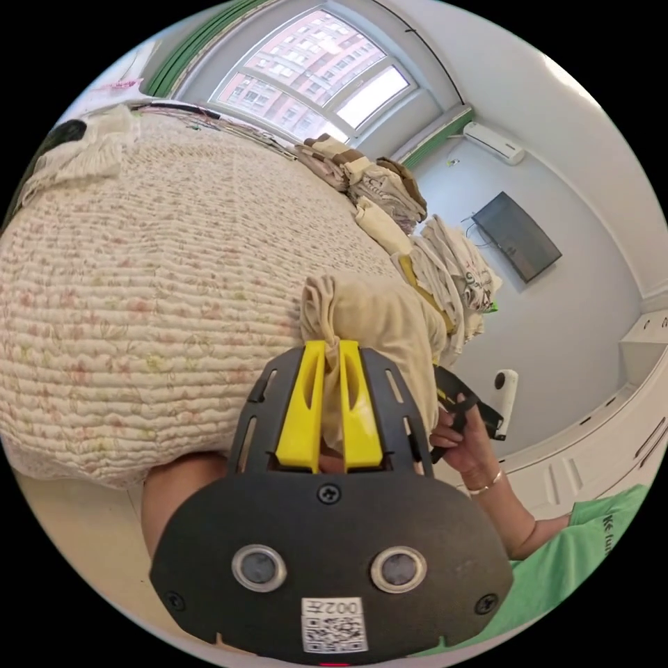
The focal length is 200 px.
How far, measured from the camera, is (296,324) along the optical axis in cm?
17.7

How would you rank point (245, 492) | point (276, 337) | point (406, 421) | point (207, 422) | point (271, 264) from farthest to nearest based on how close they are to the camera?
point (271, 264)
point (276, 337)
point (207, 422)
point (406, 421)
point (245, 492)

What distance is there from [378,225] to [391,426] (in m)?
0.677

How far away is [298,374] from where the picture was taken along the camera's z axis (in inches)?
3.71

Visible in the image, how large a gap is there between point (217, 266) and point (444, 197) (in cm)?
271.4

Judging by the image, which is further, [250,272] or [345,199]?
[345,199]

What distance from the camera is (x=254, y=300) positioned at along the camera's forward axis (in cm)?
15.3

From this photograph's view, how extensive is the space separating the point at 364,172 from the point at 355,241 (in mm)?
645

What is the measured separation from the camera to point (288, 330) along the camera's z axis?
168mm

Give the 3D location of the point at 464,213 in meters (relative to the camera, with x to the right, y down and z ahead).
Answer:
(1.433, -1.429, 1.664)

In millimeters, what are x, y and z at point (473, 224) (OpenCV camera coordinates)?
(1491, -1274, 1619)

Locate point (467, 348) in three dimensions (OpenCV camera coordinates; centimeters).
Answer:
(139.1, 8.0, 183.7)

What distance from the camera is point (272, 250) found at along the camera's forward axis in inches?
8.05

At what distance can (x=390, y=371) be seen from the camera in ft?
0.317

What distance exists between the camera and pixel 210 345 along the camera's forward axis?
0.383 ft

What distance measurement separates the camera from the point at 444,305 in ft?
1.584

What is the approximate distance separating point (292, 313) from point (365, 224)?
55.0 cm

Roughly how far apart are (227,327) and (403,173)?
3.095 feet

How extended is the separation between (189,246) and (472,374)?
2347mm

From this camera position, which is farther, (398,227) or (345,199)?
(345,199)

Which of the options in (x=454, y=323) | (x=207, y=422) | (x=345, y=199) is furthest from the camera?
(x=345, y=199)

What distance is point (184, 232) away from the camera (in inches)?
5.16
